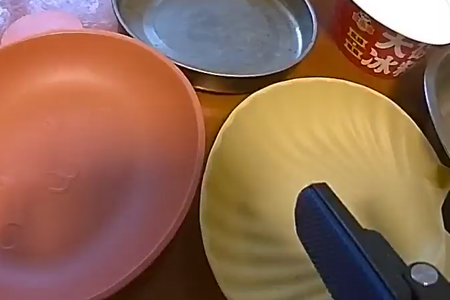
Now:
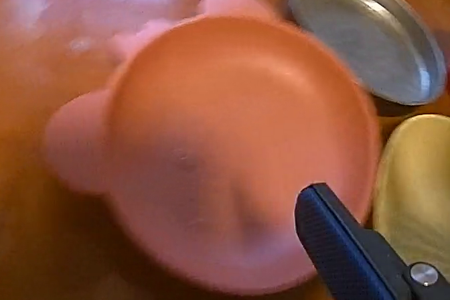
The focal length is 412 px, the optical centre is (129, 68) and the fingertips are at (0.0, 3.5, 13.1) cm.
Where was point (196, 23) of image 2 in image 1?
out of view
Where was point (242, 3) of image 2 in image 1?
[41, 20]
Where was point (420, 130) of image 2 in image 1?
[273, 99]
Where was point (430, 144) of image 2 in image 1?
[296, 111]
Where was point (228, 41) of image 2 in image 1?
[33, 62]
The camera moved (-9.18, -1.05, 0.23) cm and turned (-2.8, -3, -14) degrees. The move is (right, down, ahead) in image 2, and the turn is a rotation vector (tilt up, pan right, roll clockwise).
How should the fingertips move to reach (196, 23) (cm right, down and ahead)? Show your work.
Same point in image 1: out of view, so can't triangulate
Estimated depth ≈ 21.3 cm
Right of the camera = (x - centre x) * depth / focal length = (196 - 129) * 21.3 / 412 = 3.5 cm
Down from the camera = (y - centre y) * depth / focal length = (23 - 68) * 21.3 / 412 = -2.3 cm
Offset = (right, down, depth) - fingertips = (3.5, -2.3, 21.3) - (0.0, 3.5, 13.1) = (3.5, -5.8, 8.2) cm
Would closing now pinch that exact spot? no
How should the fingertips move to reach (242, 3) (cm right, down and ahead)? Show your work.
Same point in image 1: (41, 20)
Lens distortion: small
With the camera's turn undone = (41, 20) rotated by (2.8, 3, 14) degrees = (79, -17)
Shift in x = 79 - 242 = -163 px
Pixels from centre = 79 - 129 = -50 px
Depth = (focal length * move right - pixels from centre * move ahead) / shift = (412 * (-9.18) - (-50) * 0.23) / (-163) = (-3782.16 - (-11.5)) / (-163) = -3770.66 / (-163) = 23.1 cm
Right of the camera ≈ 6.6 cm
Down from the camera ≈ -3.8 cm
Offset = (right, down, depth) - fingertips = (6.6, -3.8, 23.1) - (0.0, 3.5, 13.1) = (6.6, -7.3, 10.0) cm
Would closing now pinch that exact spot? no
